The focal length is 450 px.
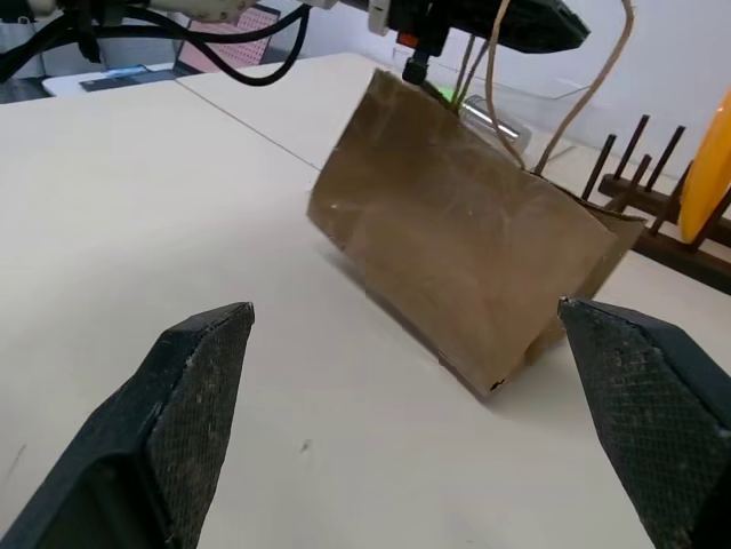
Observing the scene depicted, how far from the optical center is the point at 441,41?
0.282 m

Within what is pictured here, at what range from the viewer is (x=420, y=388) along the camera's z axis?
0.287 meters

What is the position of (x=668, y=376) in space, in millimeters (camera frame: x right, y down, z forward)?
(47, 15, 67)

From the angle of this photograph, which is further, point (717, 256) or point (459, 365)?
point (717, 256)

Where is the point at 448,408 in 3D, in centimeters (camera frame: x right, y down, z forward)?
(5.5, 8.2, 27.7)

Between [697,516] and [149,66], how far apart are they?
115.6cm

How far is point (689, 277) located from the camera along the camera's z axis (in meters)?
0.426

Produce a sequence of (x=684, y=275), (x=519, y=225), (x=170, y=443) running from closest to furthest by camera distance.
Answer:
(x=170, y=443) → (x=519, y=225) → (x=684, y=275)

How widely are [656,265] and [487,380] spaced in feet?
0.910

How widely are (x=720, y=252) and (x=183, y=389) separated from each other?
1.773ft

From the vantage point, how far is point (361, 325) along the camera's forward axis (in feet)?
1.065

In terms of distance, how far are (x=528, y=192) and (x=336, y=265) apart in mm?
169

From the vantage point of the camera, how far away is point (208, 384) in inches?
2.99

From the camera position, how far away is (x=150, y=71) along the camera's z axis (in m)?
0.953

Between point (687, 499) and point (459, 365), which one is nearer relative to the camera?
point (687, 499)

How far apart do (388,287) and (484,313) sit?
0.071 metres

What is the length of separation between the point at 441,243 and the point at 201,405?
23.4 centimetres

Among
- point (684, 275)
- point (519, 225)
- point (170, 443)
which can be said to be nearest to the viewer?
point (170, 443)

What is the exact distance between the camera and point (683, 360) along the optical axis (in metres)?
0.068

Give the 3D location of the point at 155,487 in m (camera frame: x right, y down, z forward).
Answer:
(-0.027, 0.028, 0.060)

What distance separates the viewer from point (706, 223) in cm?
39.6

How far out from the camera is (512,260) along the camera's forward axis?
0.855 feet
